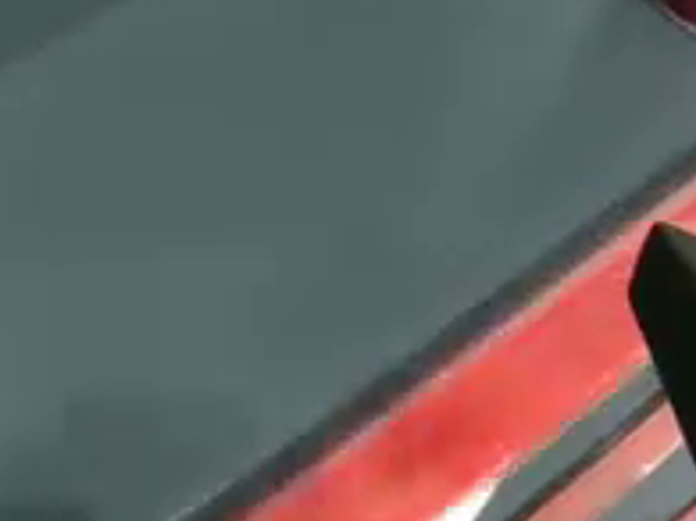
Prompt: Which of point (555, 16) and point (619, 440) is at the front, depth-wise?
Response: Point (555, 16)

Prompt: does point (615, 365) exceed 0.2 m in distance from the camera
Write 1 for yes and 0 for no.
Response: 1

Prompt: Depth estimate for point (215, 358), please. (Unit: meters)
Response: Approximately 0.276 m

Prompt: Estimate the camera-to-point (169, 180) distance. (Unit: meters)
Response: Approximately 0.306 m

